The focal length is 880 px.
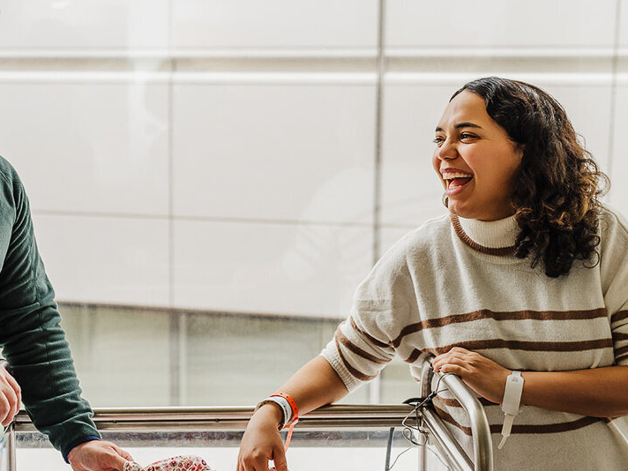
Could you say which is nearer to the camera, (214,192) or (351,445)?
(351,445)

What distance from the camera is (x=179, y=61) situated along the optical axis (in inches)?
93.2

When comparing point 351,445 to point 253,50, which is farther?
point 253,50

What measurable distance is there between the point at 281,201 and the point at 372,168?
0.26m

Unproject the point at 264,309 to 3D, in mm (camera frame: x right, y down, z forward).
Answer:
(-142, 209, 2495)

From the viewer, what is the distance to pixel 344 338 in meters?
1.60

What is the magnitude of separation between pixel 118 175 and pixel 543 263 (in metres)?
1.32

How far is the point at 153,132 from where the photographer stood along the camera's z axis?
240 cm

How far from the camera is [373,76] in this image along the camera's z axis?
240 centimetres

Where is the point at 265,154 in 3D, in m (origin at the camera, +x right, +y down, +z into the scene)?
(-0.13, -0.22, 2.42)

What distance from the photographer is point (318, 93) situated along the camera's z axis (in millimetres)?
2396

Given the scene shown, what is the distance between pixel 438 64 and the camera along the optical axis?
2388mm

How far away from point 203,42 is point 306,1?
30cm

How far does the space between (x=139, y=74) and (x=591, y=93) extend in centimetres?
121

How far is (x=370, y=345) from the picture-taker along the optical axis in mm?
1593

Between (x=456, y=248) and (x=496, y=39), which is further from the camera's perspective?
(x=496, y=39)

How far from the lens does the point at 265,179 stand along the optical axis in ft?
7.96

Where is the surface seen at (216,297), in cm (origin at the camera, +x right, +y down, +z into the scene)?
(-28, 18, 249)

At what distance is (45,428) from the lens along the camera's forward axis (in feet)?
5.08

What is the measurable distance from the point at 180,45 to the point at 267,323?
81 cm

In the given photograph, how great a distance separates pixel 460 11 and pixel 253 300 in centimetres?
96
